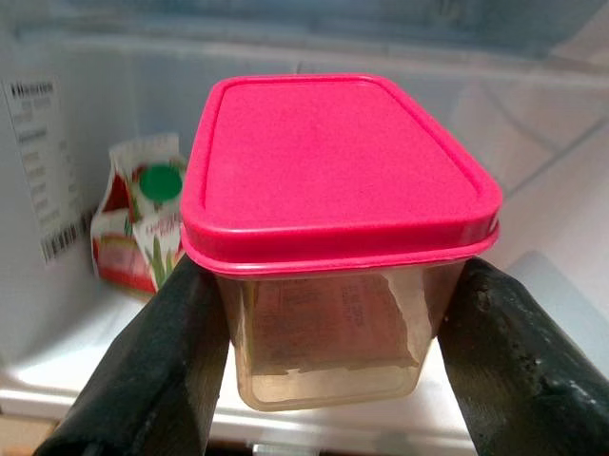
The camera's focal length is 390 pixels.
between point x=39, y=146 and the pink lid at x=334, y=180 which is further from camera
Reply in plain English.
The farther one is point x=39, y=146.
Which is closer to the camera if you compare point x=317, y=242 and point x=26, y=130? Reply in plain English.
Point x=317, y=242.
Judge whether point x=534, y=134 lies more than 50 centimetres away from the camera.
nope
